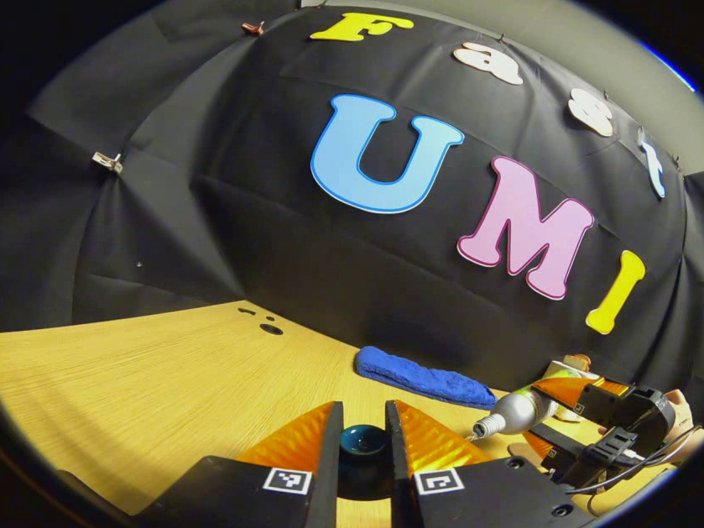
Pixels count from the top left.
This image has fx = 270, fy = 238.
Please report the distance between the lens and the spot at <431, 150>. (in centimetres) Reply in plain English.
The depth of the spot at <431, 150> is 60.3 centimetres.

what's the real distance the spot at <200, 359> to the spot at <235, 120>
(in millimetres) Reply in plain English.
A string stretched from the spot at <200, 359> to the spot at <235, 120> would measure 668 millimetres.

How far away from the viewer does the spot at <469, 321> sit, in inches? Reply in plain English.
The camera is separated from the spot at <469, 321> by 24.9 inches.

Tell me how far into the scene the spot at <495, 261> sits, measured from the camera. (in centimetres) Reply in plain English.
The estimated depth of the spot at <495, 261> from the camera is 60.9 centimetres.

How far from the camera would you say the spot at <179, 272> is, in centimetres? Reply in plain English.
The range from the camera to the spot at <179, 272> is 61.8 centimetres.

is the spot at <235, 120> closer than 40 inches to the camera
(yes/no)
yes

